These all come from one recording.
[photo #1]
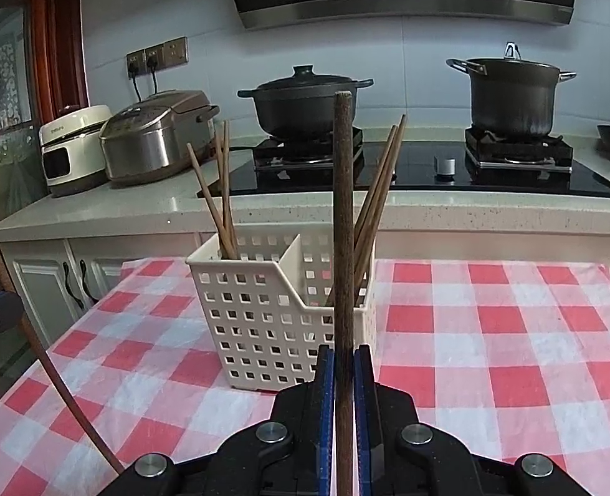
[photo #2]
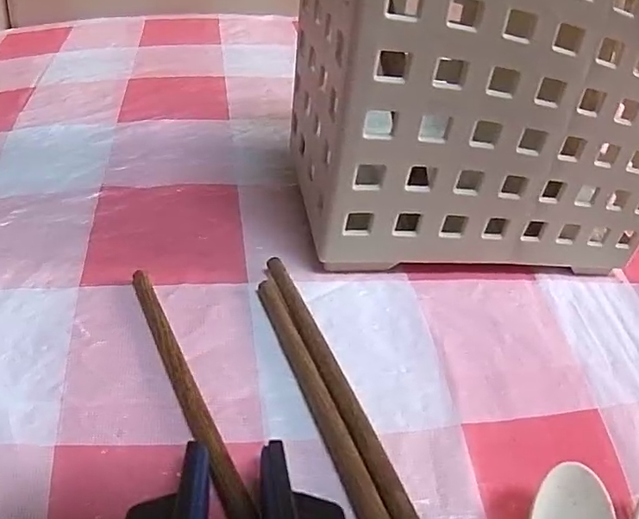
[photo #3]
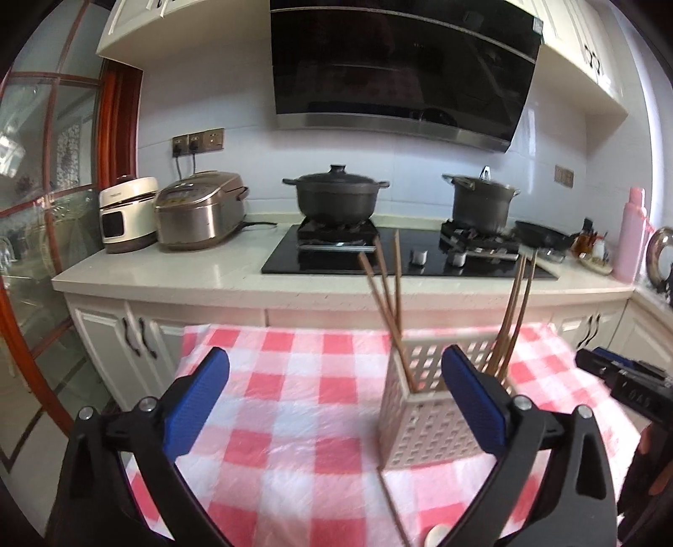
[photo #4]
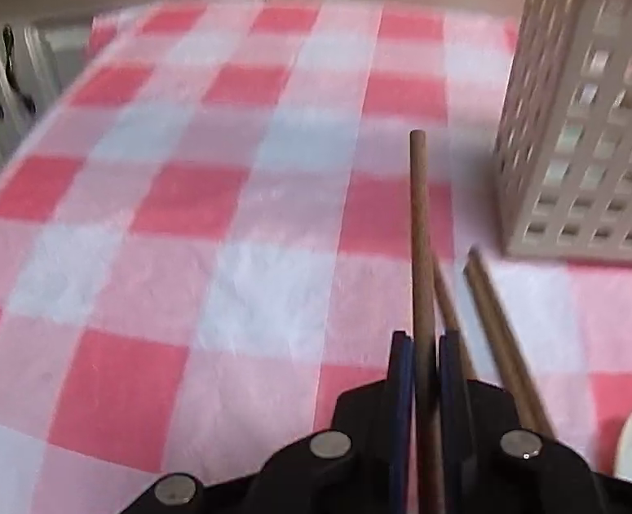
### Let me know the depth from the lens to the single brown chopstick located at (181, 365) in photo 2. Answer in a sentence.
From the lens, the single brown chopstick located at (181, 365) in photo 2 is about 14.5 centimeters away.

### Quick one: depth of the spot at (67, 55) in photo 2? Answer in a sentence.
The spot at (67, 55) in photo 2 is at a depth of 31.2 centimeters.

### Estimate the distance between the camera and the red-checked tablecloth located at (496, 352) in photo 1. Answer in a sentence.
The camera sees the red-checked tablecloth located at (496, 352) in photo 1 at a depth of 36.4 centimeters.

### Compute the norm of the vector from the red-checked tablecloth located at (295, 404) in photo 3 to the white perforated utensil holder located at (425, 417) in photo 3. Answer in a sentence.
The 3D distance between the red-checked tablecloth located at (295, 404) in photo 3 and the white perforated utensil holder located at (425, 417) in photo 3 comes to 21.0 centimeters.

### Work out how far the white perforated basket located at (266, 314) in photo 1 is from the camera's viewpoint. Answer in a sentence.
The white perforated basket located at (266, 314) in photo 1 appears at a camera distance of 31.7 centimeters.

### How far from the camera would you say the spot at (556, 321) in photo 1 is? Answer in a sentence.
The spot at (556, 321) in photo 1 appears at a camera distance of 38.7 centimeters.

